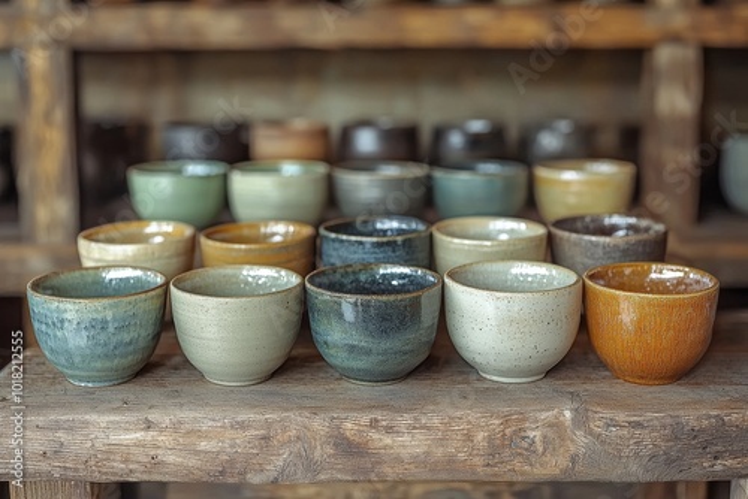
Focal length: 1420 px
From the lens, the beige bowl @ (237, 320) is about 916 millimeters away.
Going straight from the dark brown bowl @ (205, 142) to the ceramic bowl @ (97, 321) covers 557 millimeters.
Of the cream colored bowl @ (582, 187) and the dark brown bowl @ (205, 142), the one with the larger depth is the dark brown bowl.
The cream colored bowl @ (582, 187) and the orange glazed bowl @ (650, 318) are 340 millimeters apart.
